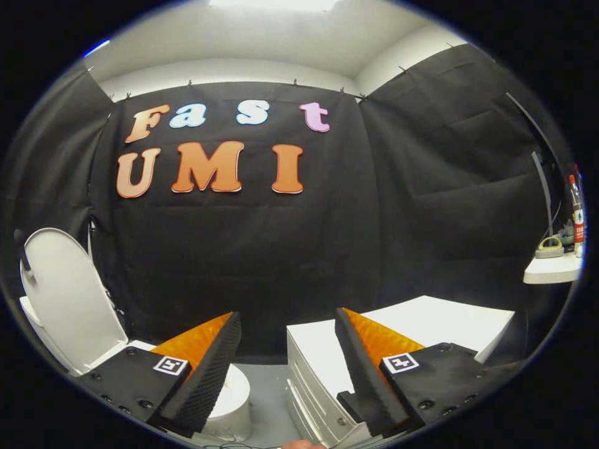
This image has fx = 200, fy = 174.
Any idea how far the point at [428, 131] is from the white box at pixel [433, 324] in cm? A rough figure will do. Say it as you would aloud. one hundred ten centimetres
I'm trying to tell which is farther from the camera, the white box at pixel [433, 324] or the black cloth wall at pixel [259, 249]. the black cloth wall
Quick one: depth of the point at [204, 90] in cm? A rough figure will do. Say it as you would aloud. one hundred five centimetres
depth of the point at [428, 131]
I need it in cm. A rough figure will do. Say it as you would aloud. eighty-seven centimetres
